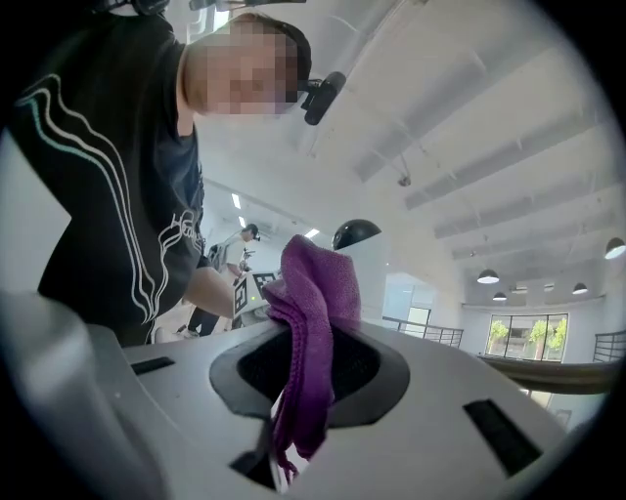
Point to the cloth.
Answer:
(311, 313)

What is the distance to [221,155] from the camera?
2365mm

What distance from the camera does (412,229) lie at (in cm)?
377.8

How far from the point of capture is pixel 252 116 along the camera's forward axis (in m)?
2.232

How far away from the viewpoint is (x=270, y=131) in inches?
101.49

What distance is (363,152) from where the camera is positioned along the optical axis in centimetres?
265.4

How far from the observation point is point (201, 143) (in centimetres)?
221.3

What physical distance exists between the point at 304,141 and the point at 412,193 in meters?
2.901

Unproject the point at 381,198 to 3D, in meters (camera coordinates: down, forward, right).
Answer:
(-1.219, 3.471, 1.731)

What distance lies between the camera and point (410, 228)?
12.318 feet

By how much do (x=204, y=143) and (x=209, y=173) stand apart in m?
0.767

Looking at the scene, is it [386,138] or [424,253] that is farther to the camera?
[424,253]

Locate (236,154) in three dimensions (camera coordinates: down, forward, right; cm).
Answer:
(-182.8, 245.9, -154.5)

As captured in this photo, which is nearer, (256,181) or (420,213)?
(256,181)

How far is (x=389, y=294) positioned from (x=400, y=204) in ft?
13.335

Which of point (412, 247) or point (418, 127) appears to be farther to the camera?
point (412, 247)

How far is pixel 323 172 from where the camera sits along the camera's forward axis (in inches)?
118.07

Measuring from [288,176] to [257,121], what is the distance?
135.6 centimetres
